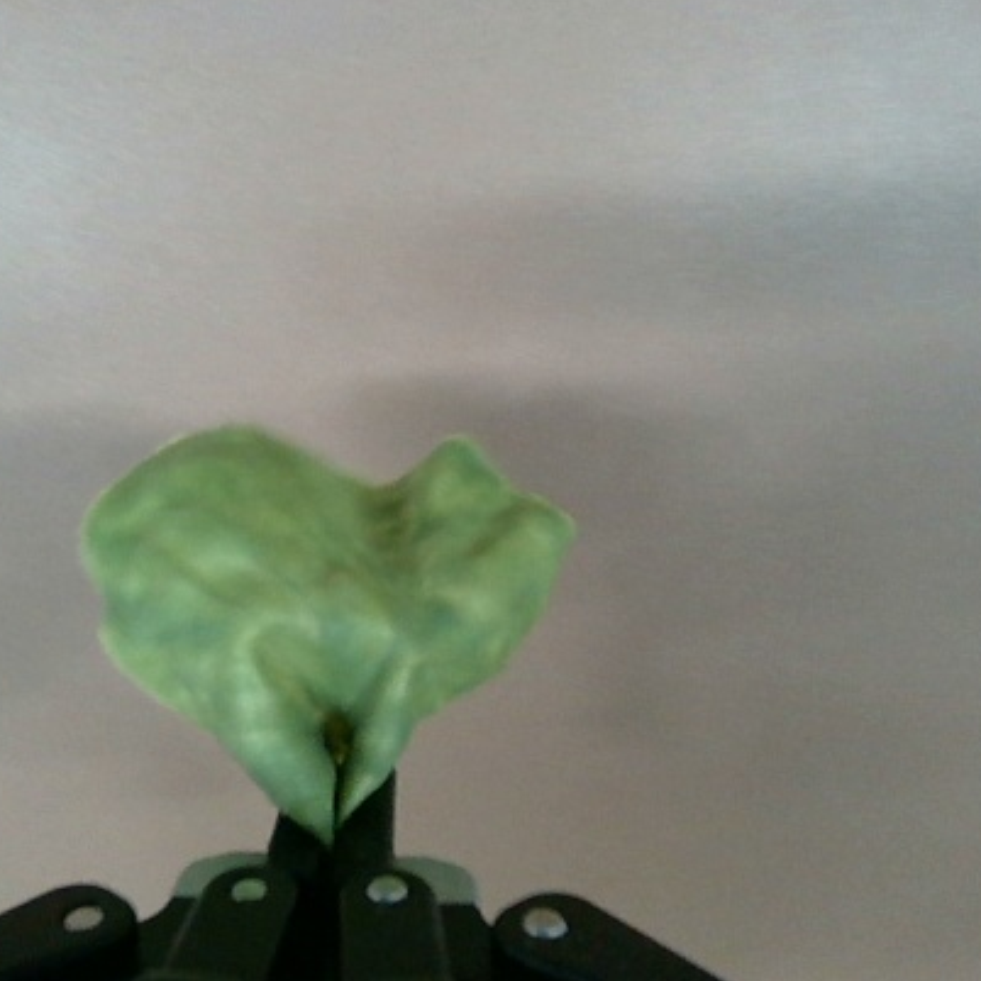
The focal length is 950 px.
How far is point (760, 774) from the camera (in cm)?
31.2
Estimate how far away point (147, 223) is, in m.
0.256
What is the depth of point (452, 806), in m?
0.309
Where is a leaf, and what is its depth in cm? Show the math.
Position in the image: (298, 606)
Opposite edges: (174, 442), (457, 693)
Size in the image = √((457 - 174)² + (693 - 442)²) = 378 px
Physical size ≈ 6.2 cm
Distance from the camera = focal length · physical size / size in the image = 950 · 6.2 / 378 = 15.6 cm
